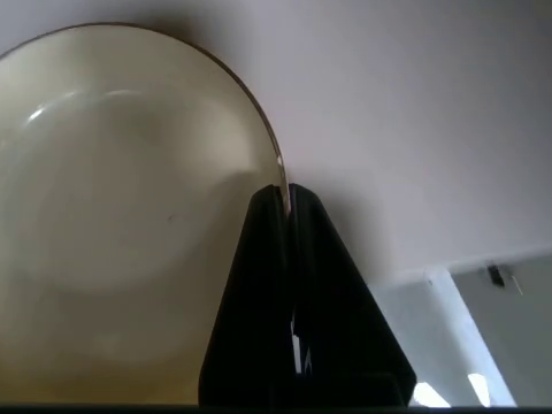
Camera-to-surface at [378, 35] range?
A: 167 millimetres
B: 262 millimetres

A: 167 millimetres

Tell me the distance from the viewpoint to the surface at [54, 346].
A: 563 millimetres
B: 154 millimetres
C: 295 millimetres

B: 154 millimetres

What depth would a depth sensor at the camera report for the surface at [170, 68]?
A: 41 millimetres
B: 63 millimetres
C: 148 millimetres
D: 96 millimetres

C: 148 millimetres

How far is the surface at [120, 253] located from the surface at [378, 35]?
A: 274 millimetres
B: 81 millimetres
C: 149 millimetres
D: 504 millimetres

C: 149 millimetres

